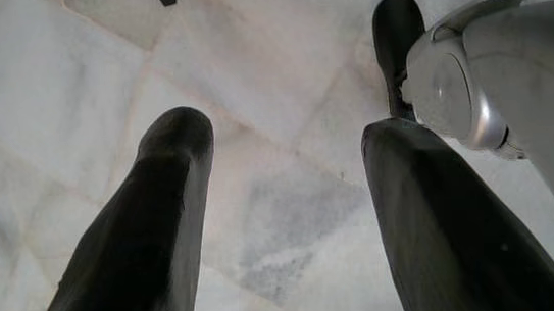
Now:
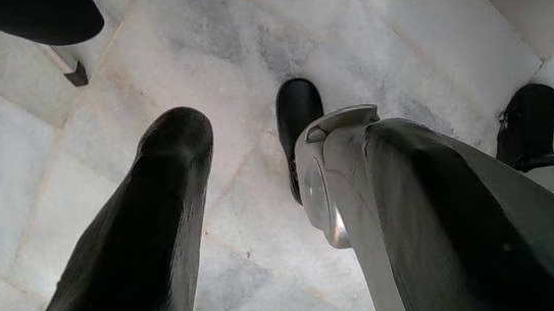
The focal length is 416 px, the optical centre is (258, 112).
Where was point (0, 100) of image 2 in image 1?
[93, 25]
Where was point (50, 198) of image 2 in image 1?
[141, 122]
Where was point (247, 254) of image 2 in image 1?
[341, 174]
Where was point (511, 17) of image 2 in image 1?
out of view
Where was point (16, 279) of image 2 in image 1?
hidden
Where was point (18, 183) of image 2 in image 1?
[111, 107]
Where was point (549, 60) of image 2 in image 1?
out of view
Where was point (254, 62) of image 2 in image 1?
out of view
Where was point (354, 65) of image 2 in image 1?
out of view
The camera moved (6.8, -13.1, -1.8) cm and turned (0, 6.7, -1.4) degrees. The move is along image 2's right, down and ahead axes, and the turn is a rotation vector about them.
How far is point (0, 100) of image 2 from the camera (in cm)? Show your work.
In image 1: (93, 25)
Lens distortion: small
Corrected for the turn = (93, 25) rotated by (0, -6.7, 1.4) degrees = (36, 15)
Shift in y = 15 - 100 = -85 px
Pixels from centre = 15 - 112 = -97 px
Depth = (focal length * move down - pixels from centre * move ahead) / shift = (416 * (-13.1) - (-97) * (-1.8)) / (-85) = (-5449.6 - 174.6) / (-85) = -5624.2 / (-85) = 66.2 cm
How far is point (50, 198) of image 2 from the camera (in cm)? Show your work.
In image 1: (141, 122)
Lens distortion: small
Corrected for the turn = (141, 122) rotated by (0, -6.7, 1.4) degrees = (86, 119)
Shift in y = 119 - 198 = -79 px
Pixels from centre = 119 - 112 = 7 px
Depth = (focal length * move down - pixels from centre * move ahead) / shift = (416 * (-13.1) - 7 * (-1.8)) / (-79) = (-5449.6 - (-12.6)) / (-79) = -5437 / (-79) = 68.8 cm
